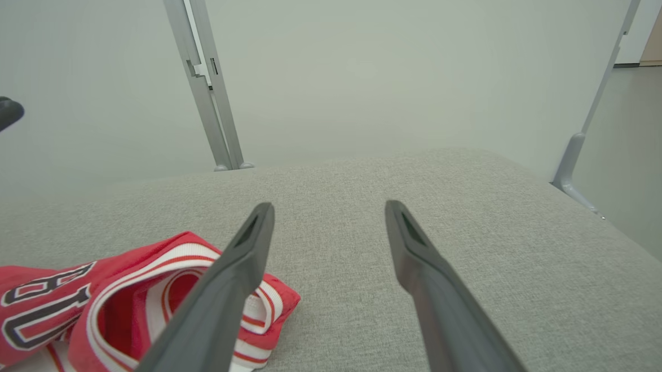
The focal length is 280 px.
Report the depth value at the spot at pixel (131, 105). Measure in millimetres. Approximately 636 millimetres.
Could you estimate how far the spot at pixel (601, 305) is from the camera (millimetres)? Approximately 211 millimetres.
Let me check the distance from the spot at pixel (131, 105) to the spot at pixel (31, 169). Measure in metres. Approximately 0.361 metres.
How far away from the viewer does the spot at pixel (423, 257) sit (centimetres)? Approximately 8.3 centimetres.
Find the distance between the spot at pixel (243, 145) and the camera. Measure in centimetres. Approximately 71.9 centimetres.
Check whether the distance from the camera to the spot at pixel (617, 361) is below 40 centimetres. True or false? True.
